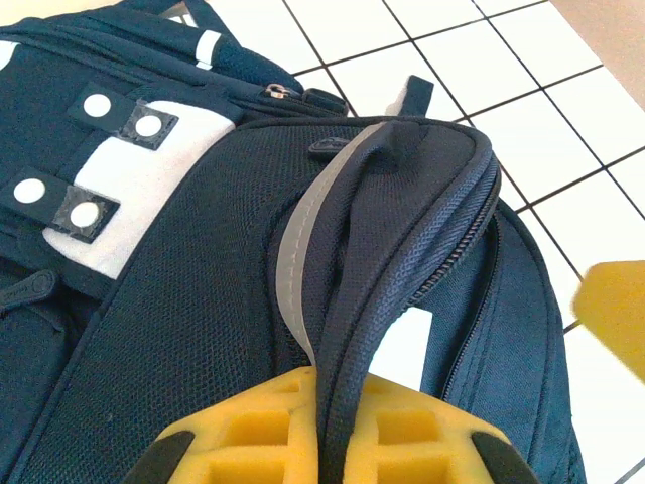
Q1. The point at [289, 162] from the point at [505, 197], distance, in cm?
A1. 23.7 cm

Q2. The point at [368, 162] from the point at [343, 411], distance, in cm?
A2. 6.4 cm

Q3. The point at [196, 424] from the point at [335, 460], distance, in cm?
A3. 2.4 cm

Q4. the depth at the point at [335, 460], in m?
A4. 0.062 m

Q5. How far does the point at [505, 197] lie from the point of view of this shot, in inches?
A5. 13.7 in

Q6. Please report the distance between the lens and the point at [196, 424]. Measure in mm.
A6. 66 mm

